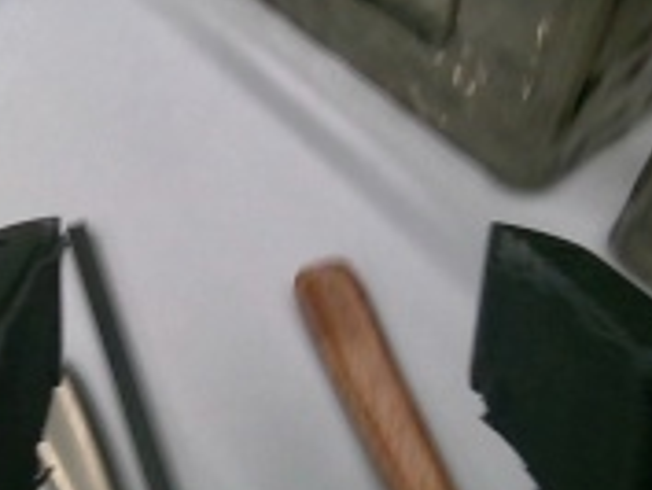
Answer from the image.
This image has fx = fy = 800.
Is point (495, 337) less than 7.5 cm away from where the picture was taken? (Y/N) N
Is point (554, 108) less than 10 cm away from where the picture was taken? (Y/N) N
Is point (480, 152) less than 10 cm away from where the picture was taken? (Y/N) N
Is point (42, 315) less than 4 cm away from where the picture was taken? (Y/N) N
